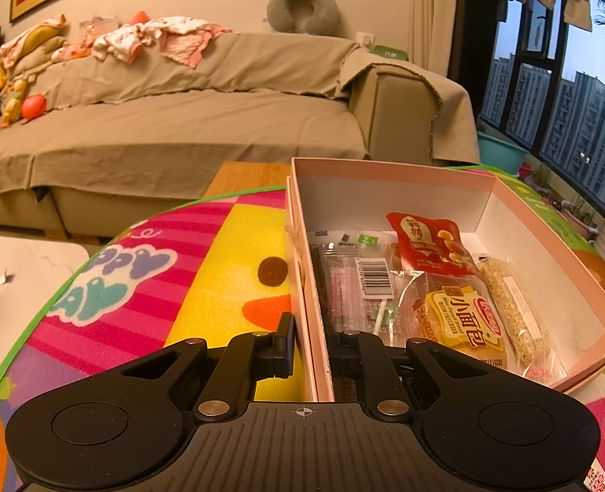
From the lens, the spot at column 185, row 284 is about 18.9 cm away.
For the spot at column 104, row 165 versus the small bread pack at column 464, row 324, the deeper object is the spot at column 104, row 165.
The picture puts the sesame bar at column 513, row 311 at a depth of 16.4 cm.
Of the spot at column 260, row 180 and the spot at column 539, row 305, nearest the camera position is the spot at column 539, row 305.
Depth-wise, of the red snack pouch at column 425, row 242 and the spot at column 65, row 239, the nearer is the red snack pouch at column 425, row 242.
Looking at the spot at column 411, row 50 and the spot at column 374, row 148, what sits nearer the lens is the spot at column 374, row 148.
